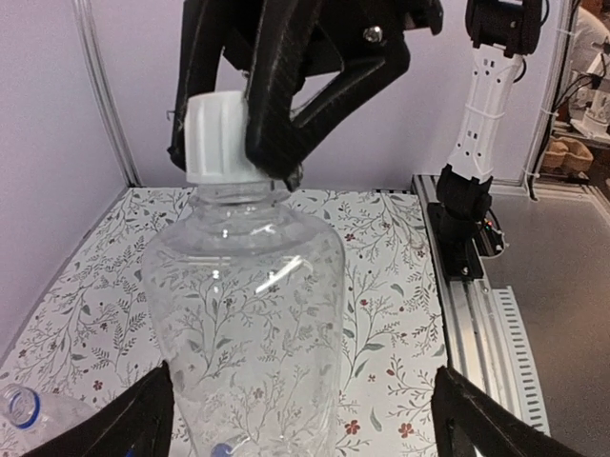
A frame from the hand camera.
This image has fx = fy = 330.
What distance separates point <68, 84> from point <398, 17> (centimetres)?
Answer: 74
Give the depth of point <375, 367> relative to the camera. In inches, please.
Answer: 15
